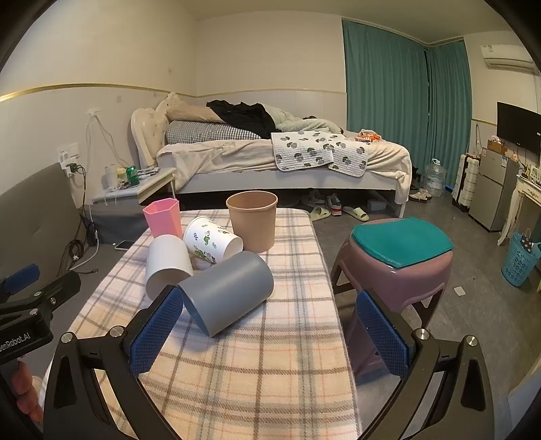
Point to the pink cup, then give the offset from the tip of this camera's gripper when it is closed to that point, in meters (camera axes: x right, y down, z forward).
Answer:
(163, 218), offset (-0.180, -0.051, 0.187)

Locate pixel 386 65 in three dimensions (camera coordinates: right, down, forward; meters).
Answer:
(1.721, -2.407, 2.022)

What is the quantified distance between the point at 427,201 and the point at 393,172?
3.410 ft

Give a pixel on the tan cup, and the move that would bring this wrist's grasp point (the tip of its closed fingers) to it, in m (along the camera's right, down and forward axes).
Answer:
(253, 223), offset (-0.029, -0.043, 0.203)

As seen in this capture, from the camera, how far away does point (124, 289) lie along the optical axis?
10.66 inches

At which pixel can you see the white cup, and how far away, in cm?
(167, 260), 23.5 cm

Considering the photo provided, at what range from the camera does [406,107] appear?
230.9 cm

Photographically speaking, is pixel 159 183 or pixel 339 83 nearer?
pixel 159 183

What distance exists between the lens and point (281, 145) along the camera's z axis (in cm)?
132.1

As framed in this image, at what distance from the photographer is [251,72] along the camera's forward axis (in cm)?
220.0

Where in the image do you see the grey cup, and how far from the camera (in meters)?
(230, 290), 0.211 meters

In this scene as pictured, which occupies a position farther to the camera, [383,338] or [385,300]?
[385,300]

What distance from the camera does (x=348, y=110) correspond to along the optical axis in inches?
96.26

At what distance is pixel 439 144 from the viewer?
2.318 metres

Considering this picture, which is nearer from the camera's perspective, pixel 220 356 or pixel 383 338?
pixel 383 338

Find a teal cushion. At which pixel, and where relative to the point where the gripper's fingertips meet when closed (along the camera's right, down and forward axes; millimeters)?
(399,250), offset (295, 17, 283)

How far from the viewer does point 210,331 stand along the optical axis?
7.43 inches

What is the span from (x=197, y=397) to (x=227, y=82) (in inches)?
119.10

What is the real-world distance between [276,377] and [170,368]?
115 millimetres

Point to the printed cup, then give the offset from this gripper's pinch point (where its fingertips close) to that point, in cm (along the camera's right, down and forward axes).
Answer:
(211,239), offset (-9.0, -1.8, 17.8)

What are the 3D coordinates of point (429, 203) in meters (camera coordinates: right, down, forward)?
(1.803, -0.269, 1.844)

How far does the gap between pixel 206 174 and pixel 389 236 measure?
124.4 centimetres

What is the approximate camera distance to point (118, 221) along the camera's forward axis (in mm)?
721
